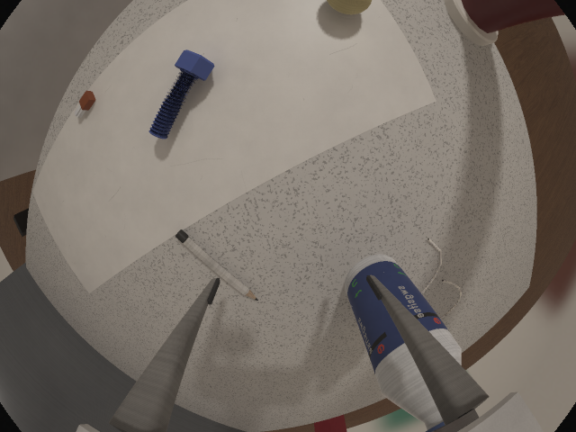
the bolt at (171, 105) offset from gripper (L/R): 10.1 cm to the left
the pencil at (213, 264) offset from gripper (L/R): 8.0 cm to the left
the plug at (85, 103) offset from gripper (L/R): 23.5 cm to the left
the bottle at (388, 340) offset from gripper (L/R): 6.8 cm to the right
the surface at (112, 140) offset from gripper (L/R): 19.6 cm to the left
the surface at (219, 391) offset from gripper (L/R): 15.3 cm to the left
